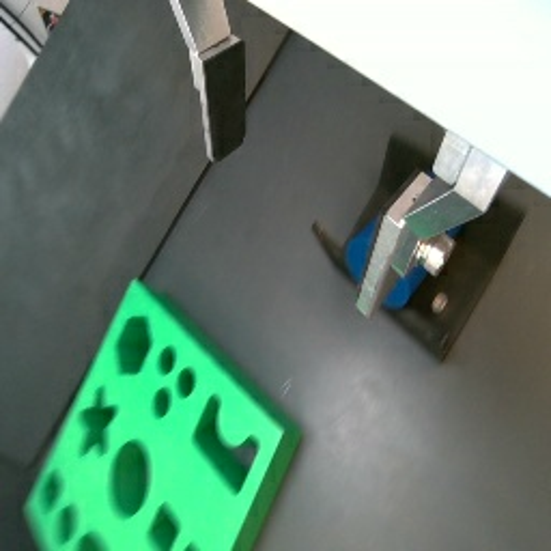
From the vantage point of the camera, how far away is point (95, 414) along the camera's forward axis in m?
0.390

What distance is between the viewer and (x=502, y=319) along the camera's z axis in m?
0.273

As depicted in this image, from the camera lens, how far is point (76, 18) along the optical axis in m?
0.386

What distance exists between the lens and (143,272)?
0.454m

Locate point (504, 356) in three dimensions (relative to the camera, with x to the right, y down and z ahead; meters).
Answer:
(0.188, 0.047, 0.266)

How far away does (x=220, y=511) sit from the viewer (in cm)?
28.5

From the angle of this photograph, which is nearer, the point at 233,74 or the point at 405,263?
the point at 405,263

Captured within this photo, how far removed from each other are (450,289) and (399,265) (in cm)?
21.1

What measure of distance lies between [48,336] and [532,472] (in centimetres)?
52.1

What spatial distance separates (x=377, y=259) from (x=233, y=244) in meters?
0.305

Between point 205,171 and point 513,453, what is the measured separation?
1.301ft

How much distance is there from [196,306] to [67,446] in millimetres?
185

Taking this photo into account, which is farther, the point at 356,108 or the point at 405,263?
the point at 356,108

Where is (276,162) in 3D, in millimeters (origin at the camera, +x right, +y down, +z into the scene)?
(9, -105, 408)

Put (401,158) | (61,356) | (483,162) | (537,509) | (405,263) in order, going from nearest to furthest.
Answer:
(483,162) < (405,263) < (537,509) < (401,158) < (61,356)

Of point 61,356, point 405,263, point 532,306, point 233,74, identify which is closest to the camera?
point 405,263

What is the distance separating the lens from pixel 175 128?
430 millimetres

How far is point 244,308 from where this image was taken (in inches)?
14.96

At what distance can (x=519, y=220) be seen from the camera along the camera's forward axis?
0.254 m

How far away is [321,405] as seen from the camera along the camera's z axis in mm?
319

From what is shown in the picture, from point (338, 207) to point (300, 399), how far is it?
155 mm

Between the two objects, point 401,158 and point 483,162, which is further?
point 401,158

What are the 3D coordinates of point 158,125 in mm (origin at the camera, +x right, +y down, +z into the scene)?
(-140, -145, 425)
